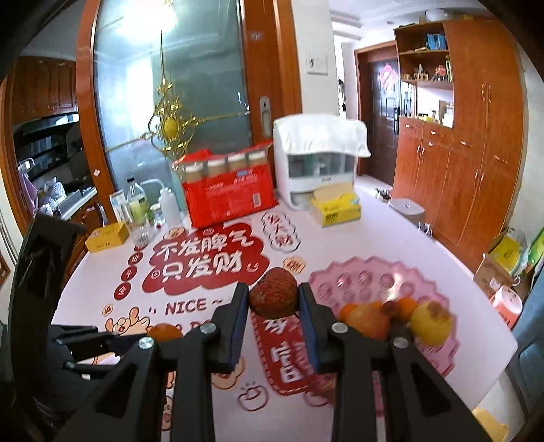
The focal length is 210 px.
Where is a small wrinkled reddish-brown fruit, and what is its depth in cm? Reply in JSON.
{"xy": [272, 298], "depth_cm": 10.8}
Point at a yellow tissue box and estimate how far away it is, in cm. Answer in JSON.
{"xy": [112, 235], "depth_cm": 56.4}
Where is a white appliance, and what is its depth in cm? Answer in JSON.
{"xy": [318, 149], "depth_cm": 53.6}
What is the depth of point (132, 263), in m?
0.497
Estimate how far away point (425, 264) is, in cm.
40.2
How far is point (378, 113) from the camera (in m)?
2.426
